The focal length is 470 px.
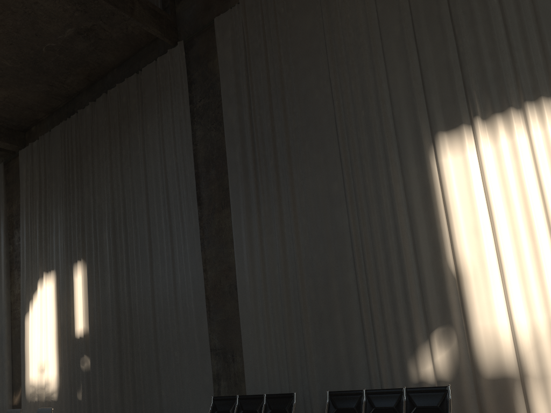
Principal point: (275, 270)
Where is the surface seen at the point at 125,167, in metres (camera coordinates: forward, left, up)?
(11.67, 3.71, 2.54)

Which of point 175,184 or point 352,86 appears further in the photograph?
point 175,184

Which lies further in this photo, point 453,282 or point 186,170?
point 186,170

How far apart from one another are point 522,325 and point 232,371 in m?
5.33

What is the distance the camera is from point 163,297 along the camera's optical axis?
34.3 feet

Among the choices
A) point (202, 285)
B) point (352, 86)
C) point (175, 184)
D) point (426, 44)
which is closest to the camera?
point (426, 44)

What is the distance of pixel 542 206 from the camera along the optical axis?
20.5 feet

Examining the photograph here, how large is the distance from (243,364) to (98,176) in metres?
6.66

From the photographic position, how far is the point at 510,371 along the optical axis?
20.6 ft

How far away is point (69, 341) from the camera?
1258 cm

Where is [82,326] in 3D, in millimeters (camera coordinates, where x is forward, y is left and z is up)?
(12311, 5022, -1452)

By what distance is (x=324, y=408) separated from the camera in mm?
7910

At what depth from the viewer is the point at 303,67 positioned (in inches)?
342

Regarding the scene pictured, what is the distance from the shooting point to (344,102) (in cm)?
808

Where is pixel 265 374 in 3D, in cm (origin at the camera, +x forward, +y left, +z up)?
(876, 18, -192)

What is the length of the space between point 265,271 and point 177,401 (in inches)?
138

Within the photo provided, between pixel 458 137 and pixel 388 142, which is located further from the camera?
pixel 388 142

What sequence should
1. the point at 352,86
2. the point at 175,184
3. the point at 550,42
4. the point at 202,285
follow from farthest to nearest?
the point at 175,184 → the point at 202,285 → the point at 352,86 → the point at 550,42

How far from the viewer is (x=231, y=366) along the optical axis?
9.39m

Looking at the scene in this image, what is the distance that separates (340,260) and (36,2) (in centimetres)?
863

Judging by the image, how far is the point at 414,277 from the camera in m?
7.21

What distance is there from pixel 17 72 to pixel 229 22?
6282 mm

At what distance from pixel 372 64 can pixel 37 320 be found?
1125 cm
